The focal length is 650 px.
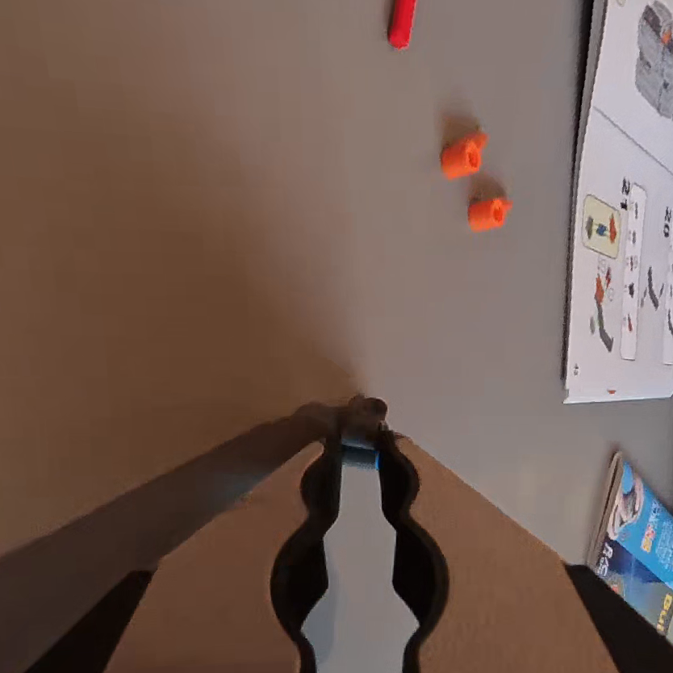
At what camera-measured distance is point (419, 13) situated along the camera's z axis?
188 mm

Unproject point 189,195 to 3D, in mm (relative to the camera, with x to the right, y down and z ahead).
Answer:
(-27, -23, 134)

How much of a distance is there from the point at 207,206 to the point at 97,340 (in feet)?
0.117

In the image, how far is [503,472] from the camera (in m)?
0.212

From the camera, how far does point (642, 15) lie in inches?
10.65

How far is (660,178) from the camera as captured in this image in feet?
1.004

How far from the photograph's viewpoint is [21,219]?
11.2cm

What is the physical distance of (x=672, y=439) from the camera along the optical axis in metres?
0.336

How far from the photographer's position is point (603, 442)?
27.1 cm

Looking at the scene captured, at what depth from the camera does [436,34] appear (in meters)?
0.194

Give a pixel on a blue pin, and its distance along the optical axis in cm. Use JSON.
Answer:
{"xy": [361, 426], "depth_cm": 15.1}

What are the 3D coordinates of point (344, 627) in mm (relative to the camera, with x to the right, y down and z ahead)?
(2, 75, 154)

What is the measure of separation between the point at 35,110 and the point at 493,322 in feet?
0.453
